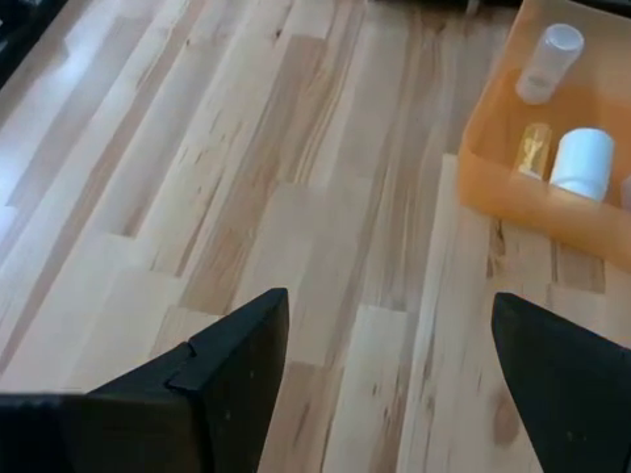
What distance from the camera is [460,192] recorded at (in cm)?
32.6

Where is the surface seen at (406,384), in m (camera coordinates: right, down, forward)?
(0.061, 0.098, 0.277)

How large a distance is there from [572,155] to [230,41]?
1.087 feet

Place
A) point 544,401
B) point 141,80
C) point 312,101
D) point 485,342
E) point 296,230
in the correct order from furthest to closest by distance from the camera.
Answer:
point 141,80 → point 312,101 → point 296,230 → point 485,342 → point 544,401

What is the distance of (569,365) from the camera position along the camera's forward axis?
0.229ft

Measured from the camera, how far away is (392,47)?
0.412 m

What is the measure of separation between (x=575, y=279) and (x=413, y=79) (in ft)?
0.743

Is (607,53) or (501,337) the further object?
(607,53)

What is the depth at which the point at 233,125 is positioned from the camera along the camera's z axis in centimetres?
38.3

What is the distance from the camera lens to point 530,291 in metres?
0.296

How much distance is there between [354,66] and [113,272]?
0.276 m

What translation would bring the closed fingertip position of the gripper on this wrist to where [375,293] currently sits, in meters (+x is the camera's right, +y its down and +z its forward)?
(0.023, 0.021, 0.198)

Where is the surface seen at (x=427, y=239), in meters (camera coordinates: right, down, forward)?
(0.087, 0.003, 0.321)

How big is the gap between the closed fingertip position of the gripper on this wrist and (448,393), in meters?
0.196

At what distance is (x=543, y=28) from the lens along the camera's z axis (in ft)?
1.074

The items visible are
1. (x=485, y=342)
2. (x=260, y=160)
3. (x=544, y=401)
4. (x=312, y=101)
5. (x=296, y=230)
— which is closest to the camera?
(x=544, y=401)

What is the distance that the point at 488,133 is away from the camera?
35.7 cm

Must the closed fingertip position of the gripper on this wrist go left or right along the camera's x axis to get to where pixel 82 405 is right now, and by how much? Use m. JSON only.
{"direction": "left", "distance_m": 0.042}

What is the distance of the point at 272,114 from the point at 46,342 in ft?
0.806

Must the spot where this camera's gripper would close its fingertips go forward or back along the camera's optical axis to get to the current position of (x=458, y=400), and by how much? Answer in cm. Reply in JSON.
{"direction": "forward", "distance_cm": 16.1}

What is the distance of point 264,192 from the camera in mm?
350

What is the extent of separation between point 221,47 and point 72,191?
0.628 feet

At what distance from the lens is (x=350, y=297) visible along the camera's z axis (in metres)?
0.306

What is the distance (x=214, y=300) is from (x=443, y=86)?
0.276 m

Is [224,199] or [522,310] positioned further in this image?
[224,199]

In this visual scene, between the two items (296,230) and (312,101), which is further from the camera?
(312,101)

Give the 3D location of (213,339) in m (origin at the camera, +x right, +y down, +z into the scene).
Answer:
(-0.018, 0.019, 0.079)
